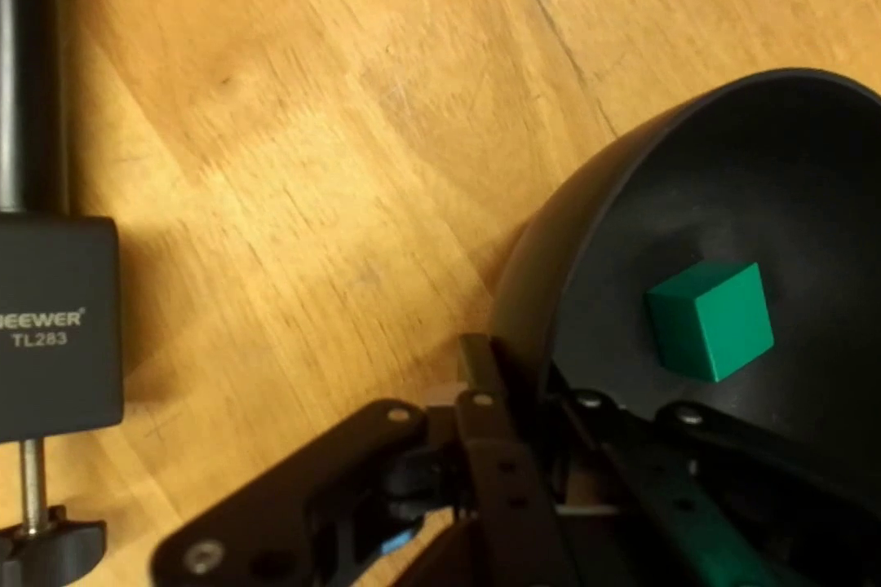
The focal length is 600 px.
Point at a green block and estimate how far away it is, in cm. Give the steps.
Location: (709, 315)
Opposite edges: (696, 263), (726, 377)
Apparent size = √((726 − 696)² + (377 − 263)²) = 118 px
Physical size ≈ 3.8 cm
Distance from the camera = focal length × physical size ÷ apparent size = 600 × 3.8 ÷ 118 = 19.3 cm
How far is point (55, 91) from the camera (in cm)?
20.3
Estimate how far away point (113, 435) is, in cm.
23.6
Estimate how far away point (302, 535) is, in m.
0.09
